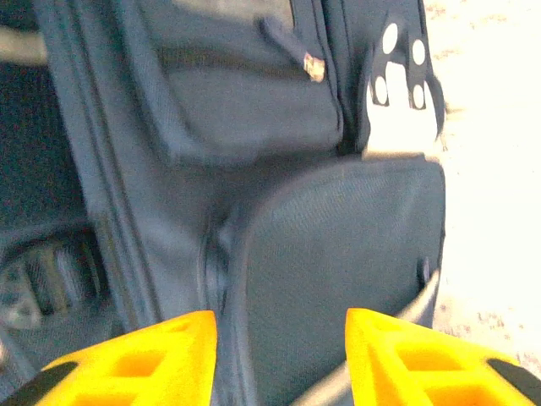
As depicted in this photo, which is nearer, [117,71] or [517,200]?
[117,71]

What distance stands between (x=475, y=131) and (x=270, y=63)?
0.668 metres

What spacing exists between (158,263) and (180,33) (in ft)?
0.333

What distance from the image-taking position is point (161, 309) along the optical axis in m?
0.139

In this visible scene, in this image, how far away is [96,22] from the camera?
127 mm

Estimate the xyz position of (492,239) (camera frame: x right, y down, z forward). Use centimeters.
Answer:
(41.7, 6.9, 62.8)

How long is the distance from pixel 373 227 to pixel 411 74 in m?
0.127

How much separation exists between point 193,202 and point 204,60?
0.220 feet

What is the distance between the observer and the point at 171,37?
14.4 centimetres

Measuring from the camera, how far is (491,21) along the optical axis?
45.3 centimetres

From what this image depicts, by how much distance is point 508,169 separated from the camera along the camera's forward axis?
63.7 cm

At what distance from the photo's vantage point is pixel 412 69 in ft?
0.834

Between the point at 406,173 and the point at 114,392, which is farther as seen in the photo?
the point at 406,173

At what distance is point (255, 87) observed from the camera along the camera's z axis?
17.3 cm

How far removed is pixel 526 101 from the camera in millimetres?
635

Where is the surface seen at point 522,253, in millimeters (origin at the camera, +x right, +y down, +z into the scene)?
(449, 90, 593)

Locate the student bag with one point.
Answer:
(338, 238)

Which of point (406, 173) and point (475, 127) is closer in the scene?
point (406, 173)
